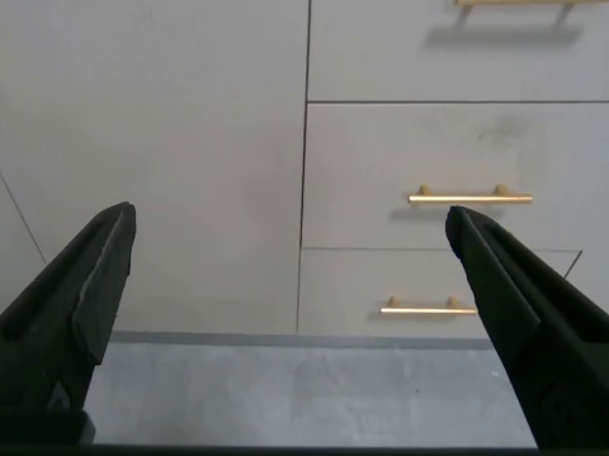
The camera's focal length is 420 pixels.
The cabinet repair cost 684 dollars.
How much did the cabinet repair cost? 684 dollars
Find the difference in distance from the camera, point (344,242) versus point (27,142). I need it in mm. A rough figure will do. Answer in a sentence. The depth gap between point (27,142) and the farther point (344,242) is 119 mm.
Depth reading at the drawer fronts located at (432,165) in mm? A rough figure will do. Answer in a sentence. Relative to the camera, the drawer fronts located at (432,165) sit at a depth of 517 mm.
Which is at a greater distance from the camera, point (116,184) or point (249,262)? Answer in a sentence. For point (116,184) versus point (249,262), the deeper object is point (249,262).
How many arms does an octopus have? Eight
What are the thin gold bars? Handles
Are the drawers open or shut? The drawers are shut.
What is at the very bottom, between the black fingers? A grey floor
